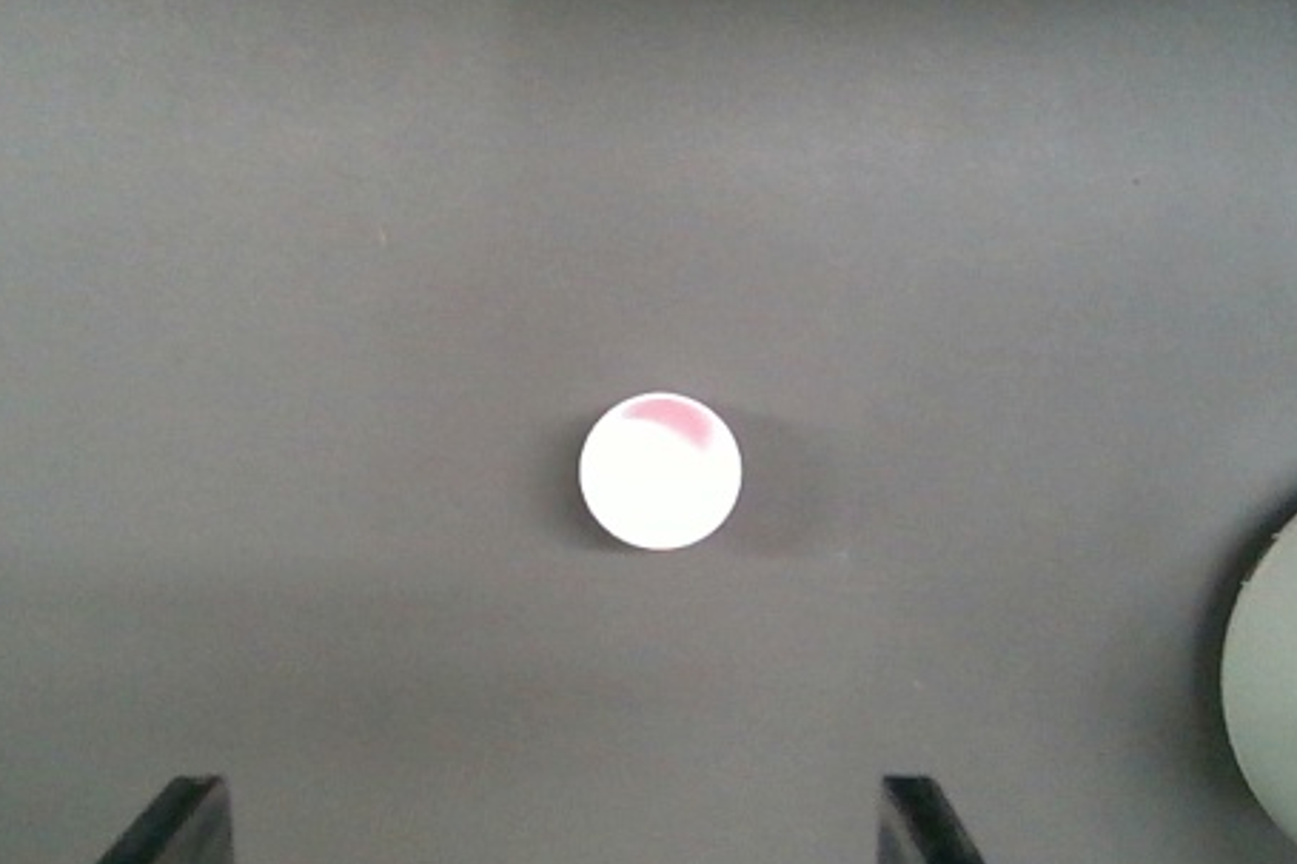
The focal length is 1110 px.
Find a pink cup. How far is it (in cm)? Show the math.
Pixel: (657, 474)
Opposite edges: (577, 471), (742, 471)
Apparent size = 742 - 577 = 165 px
Real size ≈ 8.4 cm
Distance from the camera = focal length · real size / apparent size = 1110 · 8.4 / 165 = 56.5 cm
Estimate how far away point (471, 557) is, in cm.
63.3
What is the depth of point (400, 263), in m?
0.61
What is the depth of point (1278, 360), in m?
0.59
